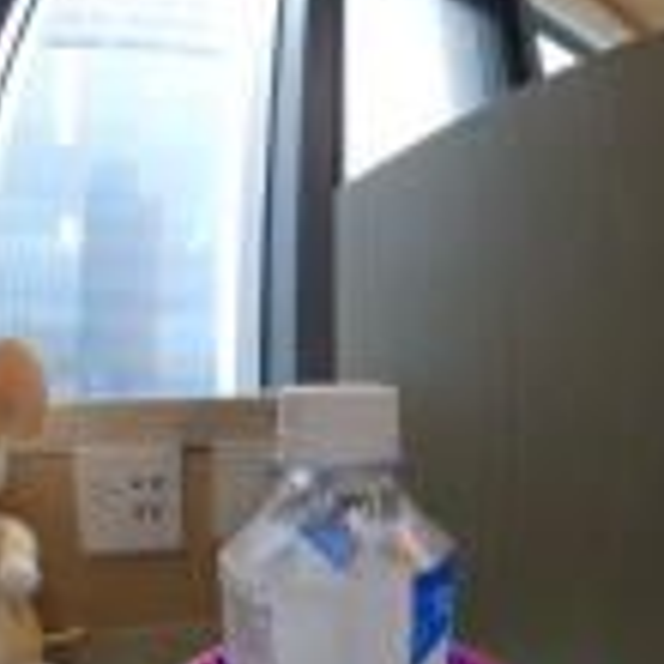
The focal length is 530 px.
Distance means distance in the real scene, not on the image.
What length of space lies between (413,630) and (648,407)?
173 millimetres

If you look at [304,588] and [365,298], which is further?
[365,298]

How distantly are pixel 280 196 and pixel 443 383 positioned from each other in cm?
88.2

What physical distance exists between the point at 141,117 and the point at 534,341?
108.3 centimetres

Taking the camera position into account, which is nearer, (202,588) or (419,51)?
(202,588)

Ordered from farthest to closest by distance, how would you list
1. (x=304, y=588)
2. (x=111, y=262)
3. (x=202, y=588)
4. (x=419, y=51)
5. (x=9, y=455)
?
1. (x=419, y=51)
2. (x=111, y=262)
3. (x=202, y=588)
4. (x=9, y=455)
5. (x=304, y=588)

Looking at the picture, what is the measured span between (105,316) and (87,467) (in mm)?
707

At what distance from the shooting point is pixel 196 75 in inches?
44.95

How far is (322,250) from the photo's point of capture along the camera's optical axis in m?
1.086

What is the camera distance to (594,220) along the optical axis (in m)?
0.236

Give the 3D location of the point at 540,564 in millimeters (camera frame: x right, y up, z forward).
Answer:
(115, -122, 252)

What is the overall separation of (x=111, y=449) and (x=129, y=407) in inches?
1.46

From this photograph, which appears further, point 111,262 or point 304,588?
point 111,262

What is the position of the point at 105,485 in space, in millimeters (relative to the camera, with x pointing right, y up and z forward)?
(-181, -116, 381)

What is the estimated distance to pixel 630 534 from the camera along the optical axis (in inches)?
7.99

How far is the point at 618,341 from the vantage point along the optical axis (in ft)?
0.729

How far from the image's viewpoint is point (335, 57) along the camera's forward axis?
3.763ft

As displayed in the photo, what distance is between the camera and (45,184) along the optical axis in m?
0.959

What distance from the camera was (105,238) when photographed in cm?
102.3

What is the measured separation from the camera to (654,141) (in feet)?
0.654

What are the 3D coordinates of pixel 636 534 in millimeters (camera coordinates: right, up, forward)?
(142, -86, 201)

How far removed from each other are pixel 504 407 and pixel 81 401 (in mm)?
313

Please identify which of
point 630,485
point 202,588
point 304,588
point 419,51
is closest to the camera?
point 304,588
